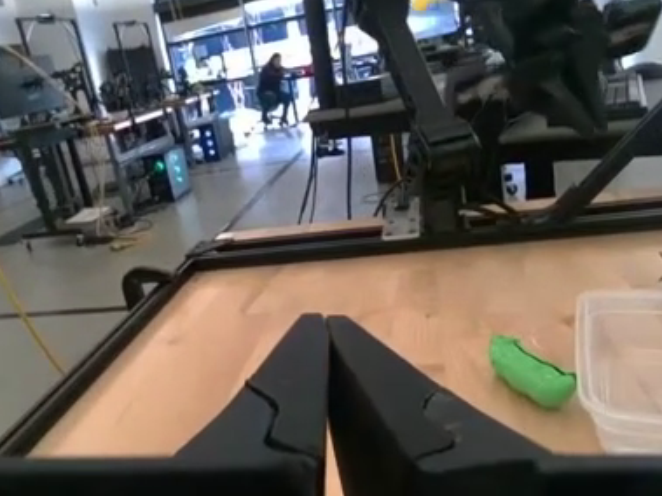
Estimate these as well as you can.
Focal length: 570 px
Which is the more faraway one, the point at (140, 142) or the point at (390, 18)?
A: the point at (140, 142) B: the point at (390, 18)
A
Along the optical axis, what's the offset from the point at (250, 261) to the point at (74, 308)?
A: 123 cm B: 223 cm
B
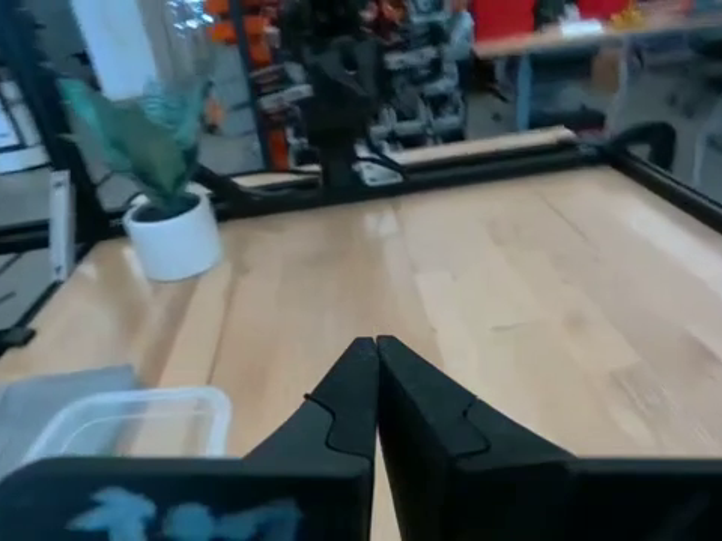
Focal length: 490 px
Which is the more faraway one, the point at (600, 160) or the point at (18, 504)?
A: the point at (600, 160) B: the point at (18, 504)
A
Along the optical axis, what's the offset from the point at (638, 268) to the point at (387, 256)?
A: 11 cm B: 19 cm C: 4 cm D: 7 cm
D
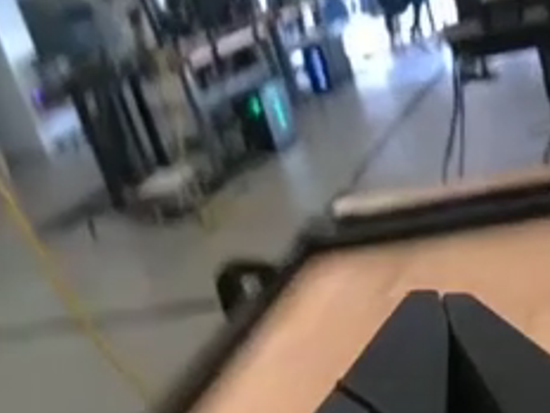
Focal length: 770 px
Which is the more faraway one, the point at (152, 205) or the point at (3, 117)?
A: the point at (152, 205) B: the point at (3, 117)
B
Along the optical axis, what's the offset from the point at (152, 366) to the point at (245, 72)?
A: 461 cm B: 922 cm C: 230 cm
C
